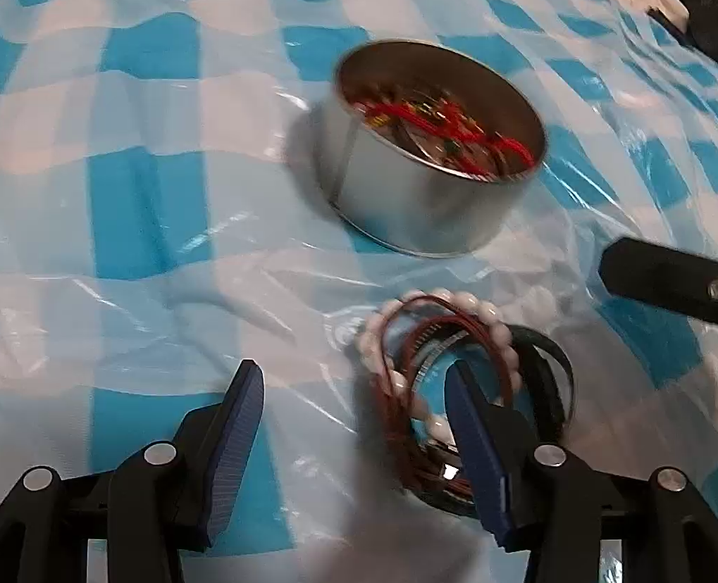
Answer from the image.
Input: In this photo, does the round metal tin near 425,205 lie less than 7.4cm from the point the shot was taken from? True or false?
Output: false
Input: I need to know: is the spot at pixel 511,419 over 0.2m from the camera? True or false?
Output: false
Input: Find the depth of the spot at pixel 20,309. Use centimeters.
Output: about 12.1cm
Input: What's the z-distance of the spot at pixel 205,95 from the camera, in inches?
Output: about 7.3in
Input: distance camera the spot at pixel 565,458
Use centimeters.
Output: about 7.5cm
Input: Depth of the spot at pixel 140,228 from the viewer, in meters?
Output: about 0.149m
